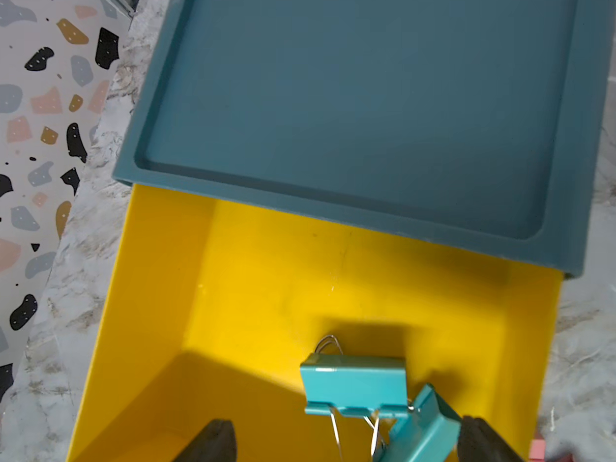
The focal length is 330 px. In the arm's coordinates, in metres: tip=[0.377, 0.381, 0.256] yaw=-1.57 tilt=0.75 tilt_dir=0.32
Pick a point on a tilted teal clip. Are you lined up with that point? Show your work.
Tilted teal clip: at (414, 455)
Where the gripper would land, going straight down: (387, 397)
Offset right in the picture ≈ 0.012 m
Offset up in the picture ≈ -0.020 m
Picture right, in the arm's axes = (cos(yaw), sin(yaw)) = (cos(-1.57), sin(-1.57)) = (0.001, -1.000)
Picture up, in the arm's axes = (-sin(yaw), cos(yaw)) = (1.000, 0.001)
Move = offset right × picture right + offset up × picture up = 0.012 × (0.001, -1.000) + (-0.020) × (1.000, 0.001) = (-0.020, -0.012) m
Goal = tip + move = (0.377, 0.381) + (-0.020, -0.012) = (0.357, 0.369) m
Distance to move = √((-0.020)² + (-0.012)²) = 0.023 m
Lined up (within 0.02 m)? 0.023 ≥ 0.02, so no
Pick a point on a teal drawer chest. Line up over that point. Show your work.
Teal drawer chest: at (358, 81)
Where the gripper would land, going straight down: (387, 397)
Offset right in the picture ≈ 0.001 m
Offset up in the picture ≈ 0.114 m
Picture right, in the arm's axes = (cos(yaw), sin(yaw)) = (cos(-1.57), sin(-1.57)) = (0.001, -1.000)
Picture up, in the arm's axes = (-sin(yaw), cos(yaw)) = (1.000, 0.001)
Move = offset right × picture right + offset up × picture up = 0.001 × (0.001, -1.000) + 0.114 × (1.000, 0.001) = (0.114, -0.001) m
Goal = tip + move = (0.377, 0.381) + (0.114, -0.001) = (0.491, 0.380) m
Distance to move = √(0.114² + (-0.001)²) = 0.114 m
Already lined up (within 0.02 m)? 0.114 ≥ 0.02, so no
